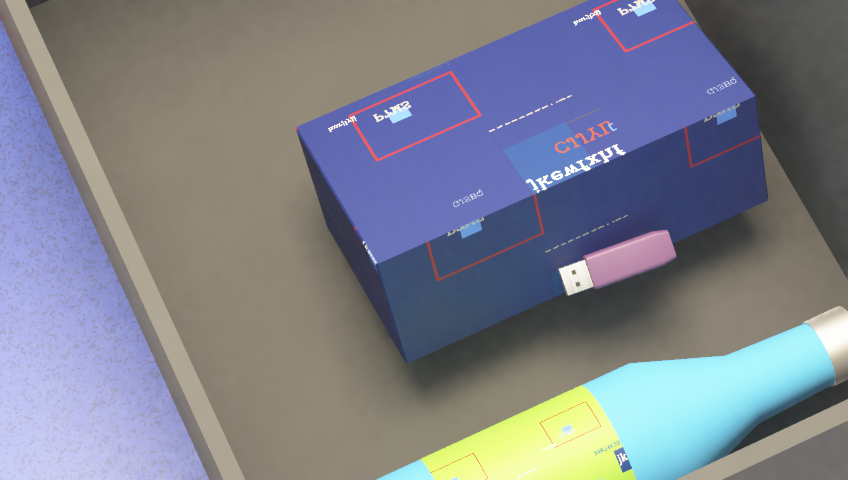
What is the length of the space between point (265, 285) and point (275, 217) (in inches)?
1.31

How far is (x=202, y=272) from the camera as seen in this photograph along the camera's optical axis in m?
1.056

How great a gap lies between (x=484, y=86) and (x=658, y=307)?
0.128 m

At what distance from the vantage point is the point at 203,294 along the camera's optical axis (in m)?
1.052

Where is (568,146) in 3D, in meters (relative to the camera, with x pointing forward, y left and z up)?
(0.978, -0.060, 0.039)

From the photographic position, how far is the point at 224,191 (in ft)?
3.514

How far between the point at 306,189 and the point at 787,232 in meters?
0.218

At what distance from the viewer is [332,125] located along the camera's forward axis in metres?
1.014

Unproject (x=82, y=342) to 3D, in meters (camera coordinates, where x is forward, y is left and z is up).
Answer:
(1.048, 0.152, -0.046)

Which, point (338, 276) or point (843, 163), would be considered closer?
point (843, 163)

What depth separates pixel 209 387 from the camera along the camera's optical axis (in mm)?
1035

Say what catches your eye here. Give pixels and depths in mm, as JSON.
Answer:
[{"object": "USB stick", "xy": [618, 262], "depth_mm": 994}]

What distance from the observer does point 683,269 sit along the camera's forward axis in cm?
105.1

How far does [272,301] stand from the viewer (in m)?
1.050

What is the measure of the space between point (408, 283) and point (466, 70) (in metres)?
0.109

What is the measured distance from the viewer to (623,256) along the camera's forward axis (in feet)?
3.260

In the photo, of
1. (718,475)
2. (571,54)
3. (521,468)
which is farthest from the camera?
(571,54)

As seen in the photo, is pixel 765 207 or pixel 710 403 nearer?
pixel 710 403
